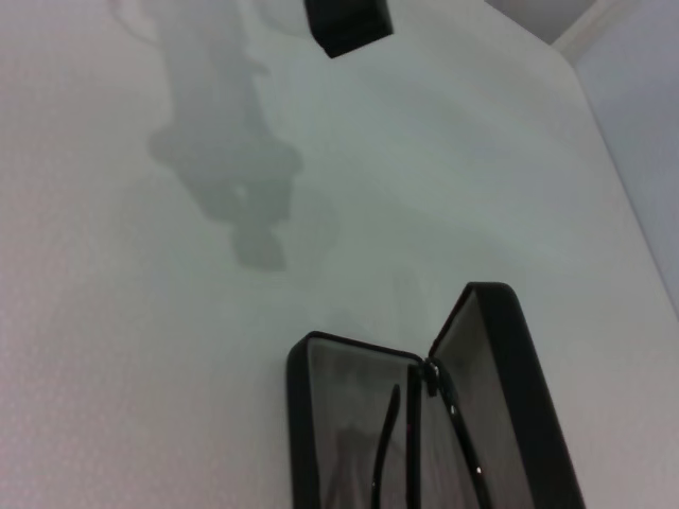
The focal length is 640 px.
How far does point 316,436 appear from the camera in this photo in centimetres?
23.9

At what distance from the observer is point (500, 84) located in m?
0.555

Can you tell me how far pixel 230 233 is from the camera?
28.8cm

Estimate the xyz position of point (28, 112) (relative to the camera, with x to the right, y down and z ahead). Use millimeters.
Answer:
(-128, -58, 261)

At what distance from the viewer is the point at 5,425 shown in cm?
19.3

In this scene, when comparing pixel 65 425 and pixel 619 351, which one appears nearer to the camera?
pixel 65 425

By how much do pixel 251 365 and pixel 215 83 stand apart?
0.533 feet

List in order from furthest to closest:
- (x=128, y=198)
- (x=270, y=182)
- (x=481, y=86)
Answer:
(x=481, y=86)
(x=270, y=182)
(x=128, y=198)

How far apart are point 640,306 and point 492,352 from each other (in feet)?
1.020

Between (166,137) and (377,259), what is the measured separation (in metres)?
0.121

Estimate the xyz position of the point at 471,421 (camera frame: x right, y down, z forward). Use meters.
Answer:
(0.045, 0.060, 0.234)

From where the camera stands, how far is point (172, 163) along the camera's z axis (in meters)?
0.291

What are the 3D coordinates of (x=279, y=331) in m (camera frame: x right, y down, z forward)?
(-0.028, 0.031, 0.272)

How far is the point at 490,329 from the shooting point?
22.0 centimetres

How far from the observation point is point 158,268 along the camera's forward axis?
0.834 ft

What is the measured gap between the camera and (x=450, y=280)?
36.3 centimetres

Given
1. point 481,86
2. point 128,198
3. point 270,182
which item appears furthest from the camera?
point 481,86

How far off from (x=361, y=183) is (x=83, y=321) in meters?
0.184

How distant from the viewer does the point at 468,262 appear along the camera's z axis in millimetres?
384

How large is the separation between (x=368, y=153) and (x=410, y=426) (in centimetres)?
18.1

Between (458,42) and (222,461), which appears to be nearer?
(222,461)

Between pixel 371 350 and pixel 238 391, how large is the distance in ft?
0.204

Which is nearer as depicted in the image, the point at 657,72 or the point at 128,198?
the point at 128,198
